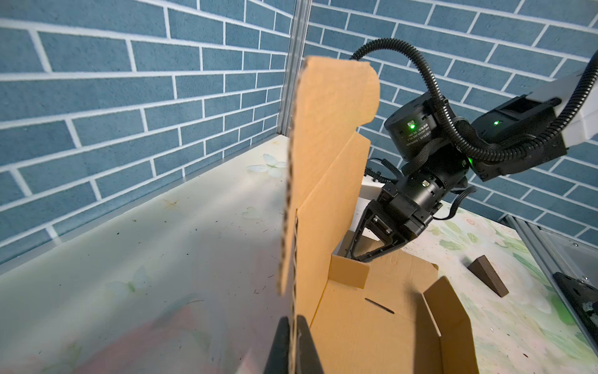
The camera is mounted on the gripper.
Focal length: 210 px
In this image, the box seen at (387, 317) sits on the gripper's right.
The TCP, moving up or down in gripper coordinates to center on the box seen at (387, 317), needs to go 6.5 inches down.
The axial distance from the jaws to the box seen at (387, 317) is 4.7 inches.
